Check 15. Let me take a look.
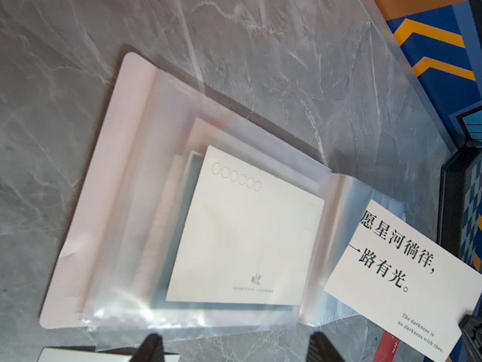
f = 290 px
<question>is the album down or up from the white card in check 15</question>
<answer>Up</answer>
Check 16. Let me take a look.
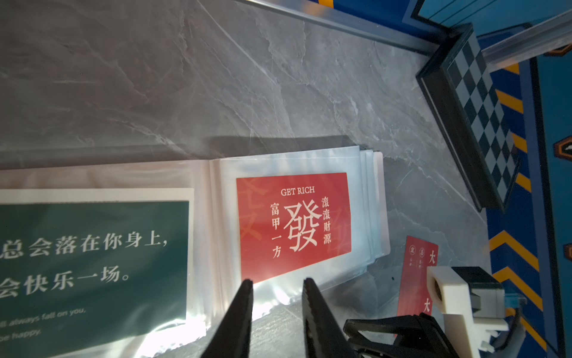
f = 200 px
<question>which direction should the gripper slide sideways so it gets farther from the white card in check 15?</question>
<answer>Left</answer>
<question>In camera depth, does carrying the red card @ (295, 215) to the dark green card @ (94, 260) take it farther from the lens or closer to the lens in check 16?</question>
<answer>Closer</answer>
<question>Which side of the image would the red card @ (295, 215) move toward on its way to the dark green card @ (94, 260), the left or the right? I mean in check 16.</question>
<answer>Left</answer>
